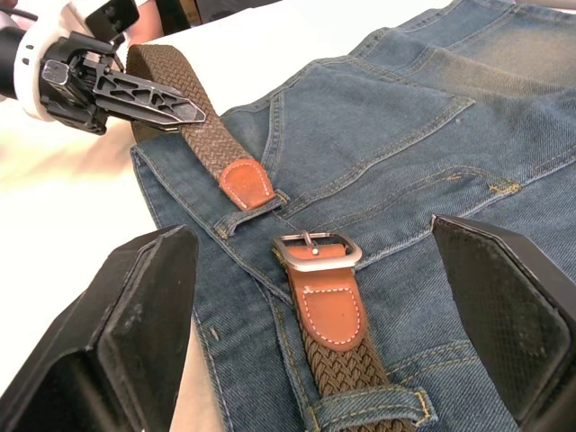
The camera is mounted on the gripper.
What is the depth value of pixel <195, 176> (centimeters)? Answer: around 24.8 cm
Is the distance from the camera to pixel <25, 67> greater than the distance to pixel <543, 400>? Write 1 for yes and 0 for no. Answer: 1
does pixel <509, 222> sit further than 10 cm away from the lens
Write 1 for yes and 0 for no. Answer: 1
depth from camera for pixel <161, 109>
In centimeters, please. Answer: around 24.8 cm
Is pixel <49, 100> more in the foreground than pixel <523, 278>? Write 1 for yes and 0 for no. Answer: 0
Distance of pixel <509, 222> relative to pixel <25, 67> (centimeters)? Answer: around 30.5 cm
